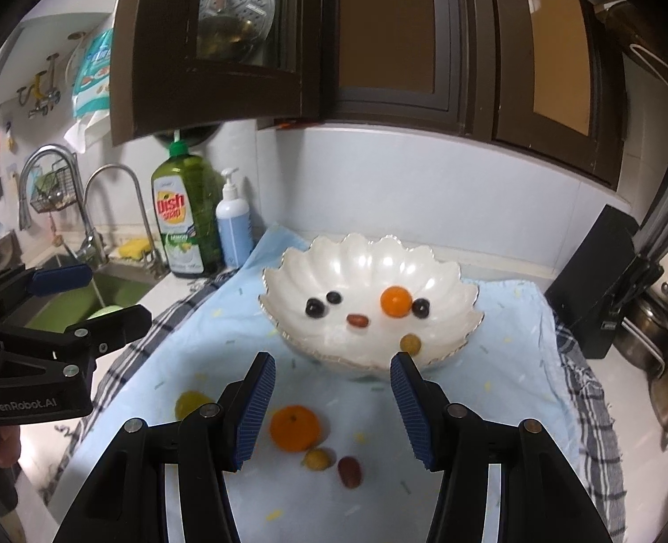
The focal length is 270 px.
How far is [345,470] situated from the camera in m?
0.191

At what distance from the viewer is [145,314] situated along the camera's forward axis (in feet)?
0.399

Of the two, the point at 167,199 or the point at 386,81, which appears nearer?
the point at 167,199

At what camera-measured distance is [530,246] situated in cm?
41.5

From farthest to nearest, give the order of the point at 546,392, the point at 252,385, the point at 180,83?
the point at 546,392
the point at 180,83
the point at 252,385

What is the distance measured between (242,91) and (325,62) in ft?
1.028

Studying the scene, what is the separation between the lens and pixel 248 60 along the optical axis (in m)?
0.333

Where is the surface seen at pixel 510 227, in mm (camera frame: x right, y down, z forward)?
(314, -81, 411)

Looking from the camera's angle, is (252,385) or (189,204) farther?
(189,204)

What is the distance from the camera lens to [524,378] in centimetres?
27.3

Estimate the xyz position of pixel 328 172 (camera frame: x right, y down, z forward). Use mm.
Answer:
(-9, -165, 434)

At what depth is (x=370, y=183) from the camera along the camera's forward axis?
1.411ft

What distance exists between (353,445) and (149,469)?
0.707 feet

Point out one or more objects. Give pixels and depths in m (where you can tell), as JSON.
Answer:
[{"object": "white scalloped bowl", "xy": [443, 276], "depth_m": 0.389}, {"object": "red fruit", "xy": [349, 471], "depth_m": 0.190}, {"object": "light blue cloth", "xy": [506, 378], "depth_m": 0.278}, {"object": "yellow-green citrus", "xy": [191, 402]}, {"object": "small yellow fruit", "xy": [316, 458], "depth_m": 0.195}]

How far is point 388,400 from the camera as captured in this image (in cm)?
26.5

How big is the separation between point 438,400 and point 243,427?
0.066 meters

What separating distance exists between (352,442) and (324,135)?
42.3 cm

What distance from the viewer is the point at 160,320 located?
352 mm
